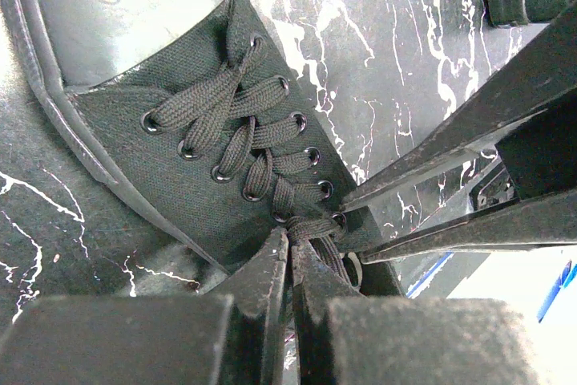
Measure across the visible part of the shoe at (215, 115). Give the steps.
Actual size: about 8.4 cm
Edge pixels: (103, 182), (289, 71)
Apparent size = sqrt((289 - 103)^2 + (182 - 71)^2) = 217 px
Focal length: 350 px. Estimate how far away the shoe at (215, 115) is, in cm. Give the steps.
Depth = focal length * actual size / apparent size = 350 * 8.4 / 217 = 13.5 cm
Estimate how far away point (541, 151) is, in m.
0.136
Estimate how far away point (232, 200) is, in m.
0.148
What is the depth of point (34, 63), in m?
0.103
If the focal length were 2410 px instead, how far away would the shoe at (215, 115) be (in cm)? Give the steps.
Depth = focal length * actual size / apparent size = 2410 * 8.4 / 217 = 93.3 cm
